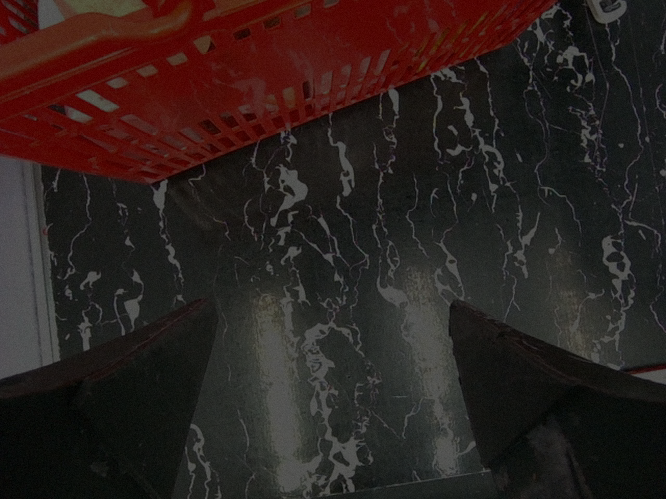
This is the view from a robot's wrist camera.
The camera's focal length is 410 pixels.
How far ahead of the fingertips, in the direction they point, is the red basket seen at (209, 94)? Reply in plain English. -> Only counting the approach direction, the red basket seen at (209, 94) is forward of the fingertip plane by 14.8 centimeters.
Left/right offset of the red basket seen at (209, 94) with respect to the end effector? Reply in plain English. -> With respect to the gripper tips, the lateral displacement of the red basket seen at (209, 94) is 7.4 centimeters left.
